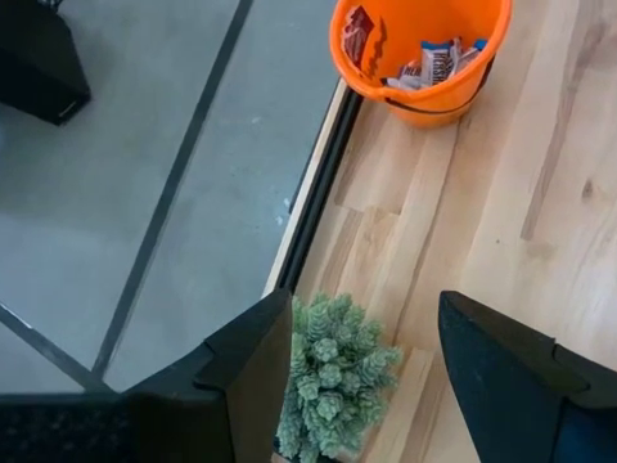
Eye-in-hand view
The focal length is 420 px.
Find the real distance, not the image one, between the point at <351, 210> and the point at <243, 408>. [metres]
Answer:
0.461m
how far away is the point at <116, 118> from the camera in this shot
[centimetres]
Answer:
204.3cm
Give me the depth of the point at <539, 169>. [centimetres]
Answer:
43.5cm
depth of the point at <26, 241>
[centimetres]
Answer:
215.9cm
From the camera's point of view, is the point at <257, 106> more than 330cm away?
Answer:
no
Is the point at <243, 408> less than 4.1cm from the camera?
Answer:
no
